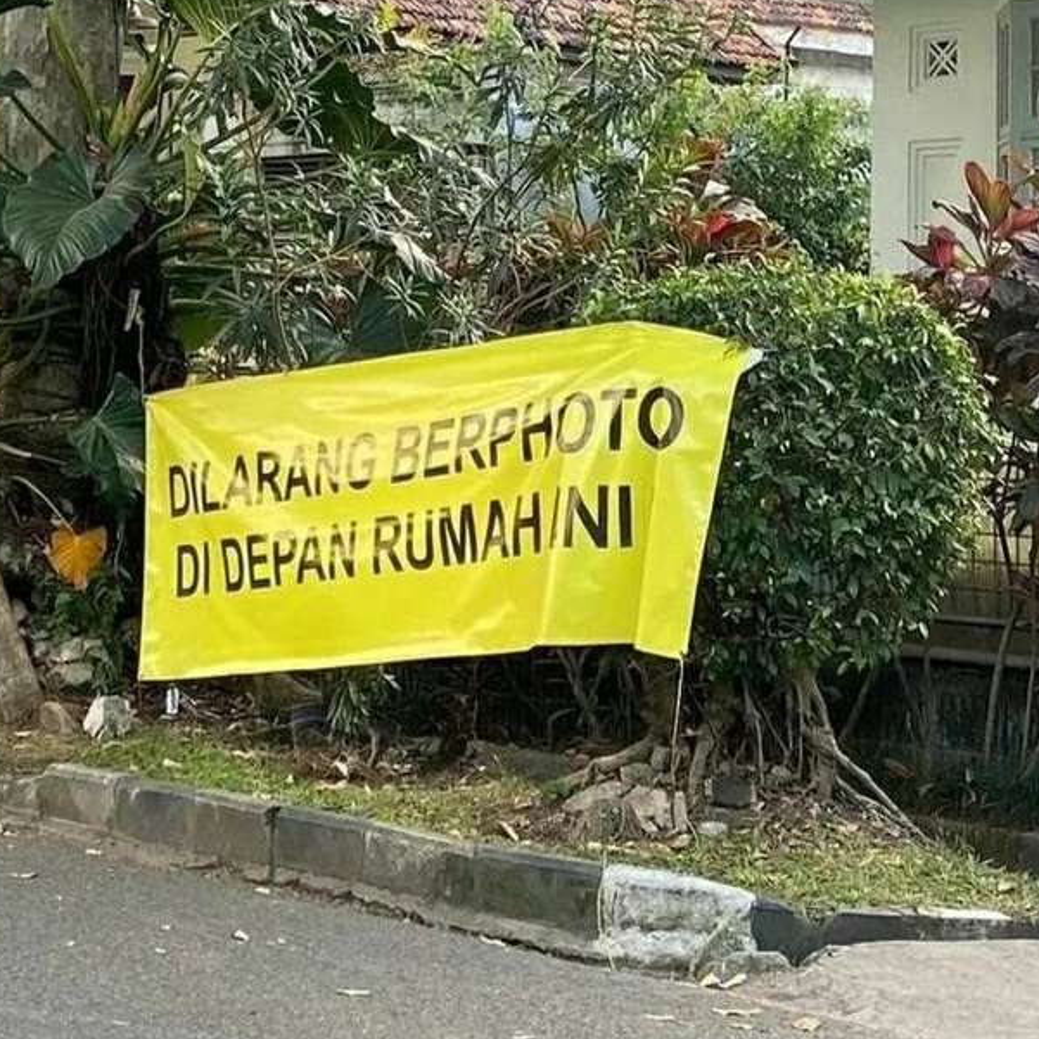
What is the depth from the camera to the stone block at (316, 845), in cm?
717.2
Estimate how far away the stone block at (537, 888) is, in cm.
653.5
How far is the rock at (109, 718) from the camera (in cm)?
880.5
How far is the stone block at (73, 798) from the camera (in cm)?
802.3
